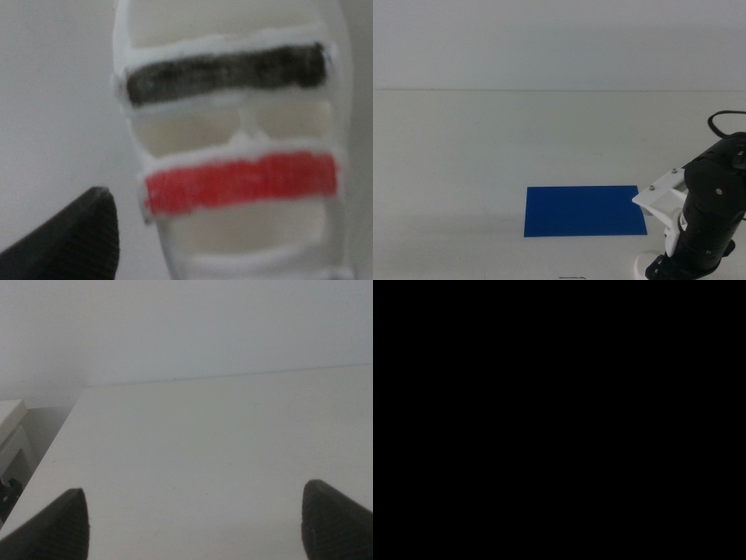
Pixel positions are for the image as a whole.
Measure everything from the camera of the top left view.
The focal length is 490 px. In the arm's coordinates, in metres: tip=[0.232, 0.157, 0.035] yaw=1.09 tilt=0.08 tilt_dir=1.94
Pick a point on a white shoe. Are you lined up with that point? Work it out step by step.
White shoe: at (233, 103)
Where the gripper would land: (256, 178)
Error right in the picture ≈ -0.007 m
Error up in the picture ≈ 0.038 m
Picture right, in the arm's axes = (cos(yaw), sin(yaw)) = (cos(1.09), sin(1.09)) = (0.462, 0.887)
Picture up, in the arm's axes = (-sin(yaw), cos(yaw)) = (-0.887, 0.462)
Move = error right × picture right + error up × picture up = -0.007 × (0.462, 0.887) + 0.038 × (-0.887, 0.462) = (-0.037, 0.011) m
Goal = tip + move = (0.232, 0.157) + (-0.037, 0.011) = (0.195, 0.168) m
Length of the move = √((-0.037)² + 0.011²) = 0.039 m
Lined up (within 0.02 m)? 0.039 ≥ 0.02, so no
